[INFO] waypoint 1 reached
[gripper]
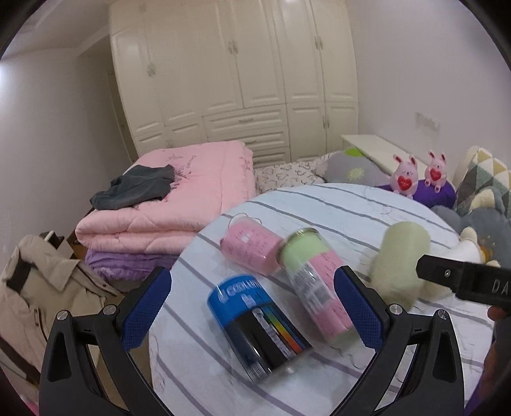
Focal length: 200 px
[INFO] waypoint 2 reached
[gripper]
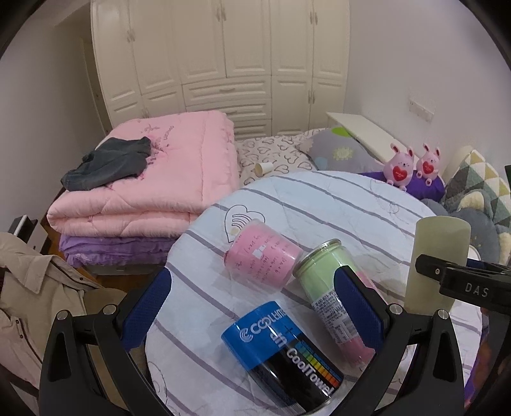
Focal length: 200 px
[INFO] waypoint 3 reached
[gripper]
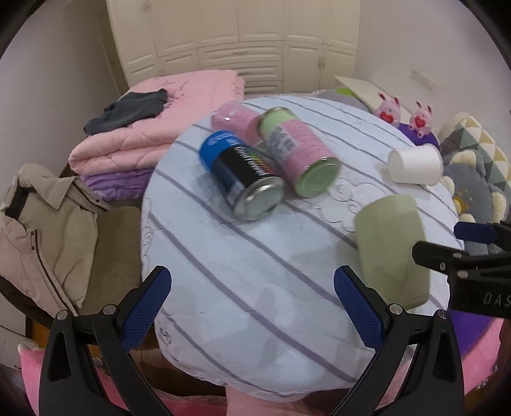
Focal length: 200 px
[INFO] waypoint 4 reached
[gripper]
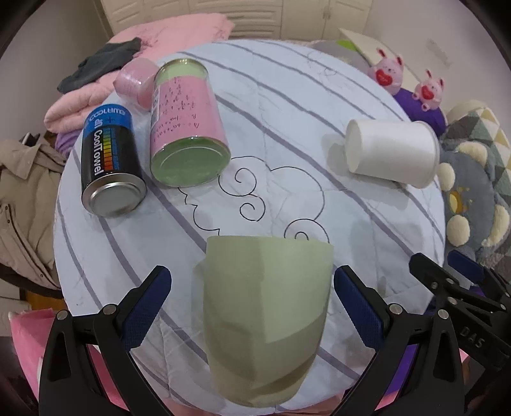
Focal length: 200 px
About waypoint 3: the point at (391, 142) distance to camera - 313 millimetres
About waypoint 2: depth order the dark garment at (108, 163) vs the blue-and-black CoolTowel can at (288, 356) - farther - the dark garment
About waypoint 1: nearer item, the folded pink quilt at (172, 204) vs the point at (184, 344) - the point at (184, 344)
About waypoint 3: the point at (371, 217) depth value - 160 millimetres
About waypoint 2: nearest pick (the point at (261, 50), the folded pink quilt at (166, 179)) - the folded pink quilt at (166, 179)
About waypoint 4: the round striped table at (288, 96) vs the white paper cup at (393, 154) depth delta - 82 millimetres
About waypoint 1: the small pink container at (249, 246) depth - 241 millimetres
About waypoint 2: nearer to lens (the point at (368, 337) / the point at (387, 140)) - the point at (368, 337)
